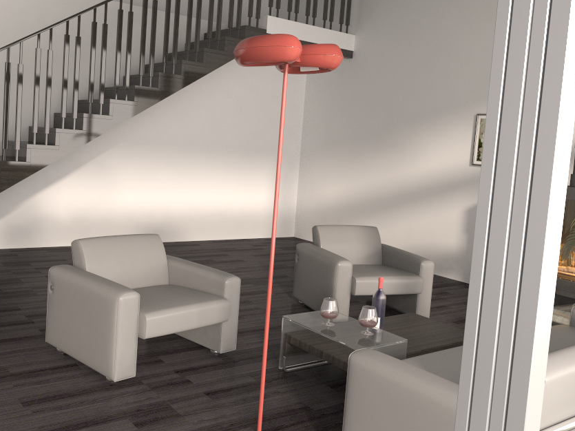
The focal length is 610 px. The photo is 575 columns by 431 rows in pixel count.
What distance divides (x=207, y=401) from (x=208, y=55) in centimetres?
473

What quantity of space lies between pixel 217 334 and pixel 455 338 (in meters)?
1.55

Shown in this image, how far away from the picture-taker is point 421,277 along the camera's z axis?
5.19m

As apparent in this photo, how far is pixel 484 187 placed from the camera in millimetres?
1225

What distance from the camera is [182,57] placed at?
293 inches

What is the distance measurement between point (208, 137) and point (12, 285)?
3663mm

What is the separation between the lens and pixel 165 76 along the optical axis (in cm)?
677

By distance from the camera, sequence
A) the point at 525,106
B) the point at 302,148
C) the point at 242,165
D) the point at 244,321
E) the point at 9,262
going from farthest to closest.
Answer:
the point at 302,148, the point at 242,165, the point at 9,262, the point at 244,321, the point at 525,106

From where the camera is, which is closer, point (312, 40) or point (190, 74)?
point (190, 74)

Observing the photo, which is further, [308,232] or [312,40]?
[308,232]

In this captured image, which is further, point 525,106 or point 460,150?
point 460,150

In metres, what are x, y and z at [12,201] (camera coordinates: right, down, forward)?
(-3.14, -0.16, 6.91)

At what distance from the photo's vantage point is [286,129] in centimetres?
915

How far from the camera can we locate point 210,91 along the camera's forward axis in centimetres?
827

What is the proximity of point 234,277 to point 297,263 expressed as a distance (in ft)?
5.25

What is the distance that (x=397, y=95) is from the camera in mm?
7818

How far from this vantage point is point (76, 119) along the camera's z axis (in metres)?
6.43

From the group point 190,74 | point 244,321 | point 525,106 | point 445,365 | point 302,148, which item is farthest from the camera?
point 302,148

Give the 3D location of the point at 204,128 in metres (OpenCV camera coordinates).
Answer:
(-1.14, -1.19, 8.29)

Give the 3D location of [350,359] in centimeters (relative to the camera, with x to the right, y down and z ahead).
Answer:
(28, 63, 272)

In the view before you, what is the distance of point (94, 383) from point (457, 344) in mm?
2236

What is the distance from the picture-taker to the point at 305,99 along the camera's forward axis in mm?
9273

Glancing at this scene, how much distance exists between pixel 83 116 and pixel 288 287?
9.06ft
